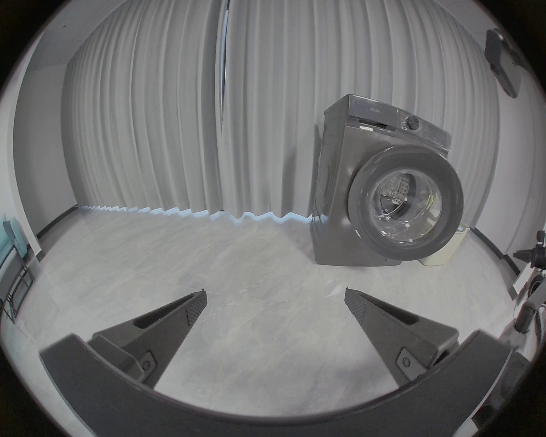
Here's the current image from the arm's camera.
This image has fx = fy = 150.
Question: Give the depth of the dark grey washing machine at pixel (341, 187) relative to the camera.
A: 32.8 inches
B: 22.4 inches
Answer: B

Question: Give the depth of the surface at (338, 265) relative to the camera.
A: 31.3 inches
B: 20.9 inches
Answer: A

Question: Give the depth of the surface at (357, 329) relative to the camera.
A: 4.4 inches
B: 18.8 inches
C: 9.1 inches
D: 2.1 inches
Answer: B

